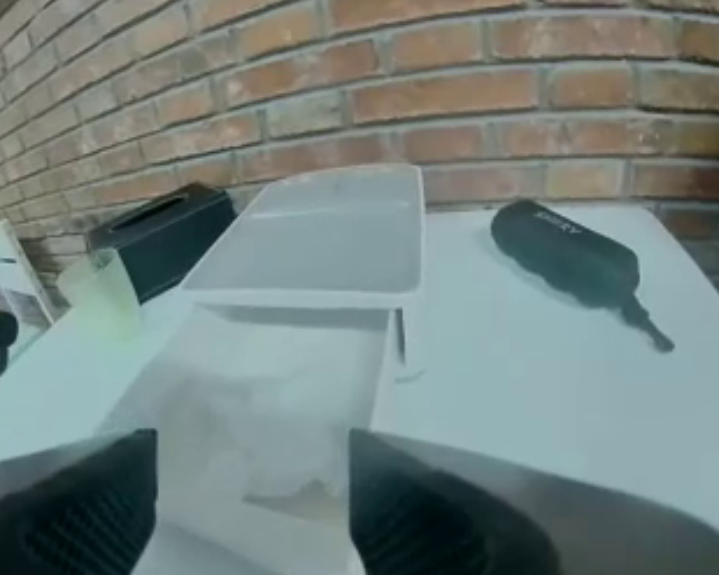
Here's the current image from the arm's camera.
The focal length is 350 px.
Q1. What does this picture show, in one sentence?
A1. It shows a gripper's view of a white table by a brick wall, holding an open white plastic container, a black box, a pale green cup and a dark rounded object with a narrow tip.

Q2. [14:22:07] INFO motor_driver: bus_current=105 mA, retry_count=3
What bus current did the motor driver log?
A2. 105 mA

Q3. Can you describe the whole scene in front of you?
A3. A white table stands against a red brick wall, with a translucent white plastic drawer or container in the middle, pulled or propped open. To the left are a black box with a slot in its top and a pale green translucent cup, and to the right lies a dark, rounded object with a narrow tip. Two dark gripper fingers show at the bottom of the view.

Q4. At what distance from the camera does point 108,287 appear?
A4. 30.9 cm

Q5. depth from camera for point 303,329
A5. 30.7 cm

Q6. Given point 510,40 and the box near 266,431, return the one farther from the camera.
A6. Point 510,40

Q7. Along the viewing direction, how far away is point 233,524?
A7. 19.1 cm

